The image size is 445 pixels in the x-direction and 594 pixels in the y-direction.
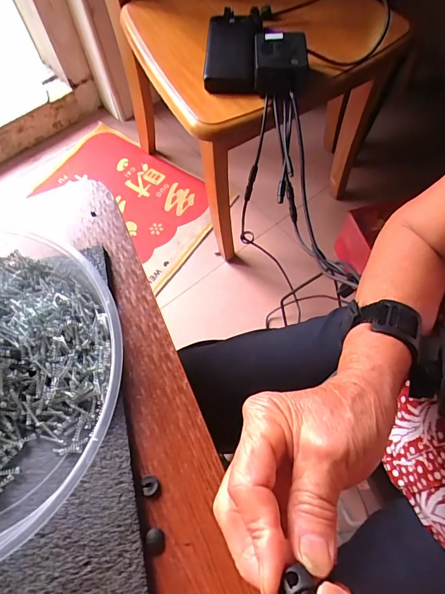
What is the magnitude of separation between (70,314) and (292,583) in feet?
0.704

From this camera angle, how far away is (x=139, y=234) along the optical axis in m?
0.960

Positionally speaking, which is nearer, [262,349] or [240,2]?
[262,349]

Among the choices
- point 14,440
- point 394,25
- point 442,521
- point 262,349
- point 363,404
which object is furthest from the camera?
point 394,25

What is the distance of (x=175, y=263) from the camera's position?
0.917 meters

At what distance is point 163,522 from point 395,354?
0.185 meters

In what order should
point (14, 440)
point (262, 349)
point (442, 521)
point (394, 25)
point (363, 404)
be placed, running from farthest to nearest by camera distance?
point (394, 25) > point (262, 349) > point (442, 521) > point (14, 440) > point (363, 404)

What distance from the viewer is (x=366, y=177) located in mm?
961

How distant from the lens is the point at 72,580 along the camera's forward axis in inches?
8.84

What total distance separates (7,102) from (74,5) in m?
0.628

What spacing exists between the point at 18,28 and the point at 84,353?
3.810ft

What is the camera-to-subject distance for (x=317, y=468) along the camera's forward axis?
18.7 cm

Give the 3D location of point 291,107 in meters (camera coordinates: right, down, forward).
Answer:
(0.101, -0.275, 0.545)

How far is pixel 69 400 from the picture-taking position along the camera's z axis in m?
0.260

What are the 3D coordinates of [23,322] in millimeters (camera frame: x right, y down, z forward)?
(-141, 18, 266)

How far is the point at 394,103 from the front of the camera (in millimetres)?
890

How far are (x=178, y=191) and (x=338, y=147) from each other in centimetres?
41.0

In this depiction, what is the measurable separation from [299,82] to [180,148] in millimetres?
569

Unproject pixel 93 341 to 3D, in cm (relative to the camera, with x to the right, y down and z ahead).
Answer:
(-9.4, 3.3, 27.3)

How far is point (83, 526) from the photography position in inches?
9.28

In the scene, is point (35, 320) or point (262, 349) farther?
point (262, 349)

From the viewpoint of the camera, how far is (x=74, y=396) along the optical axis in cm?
26.0
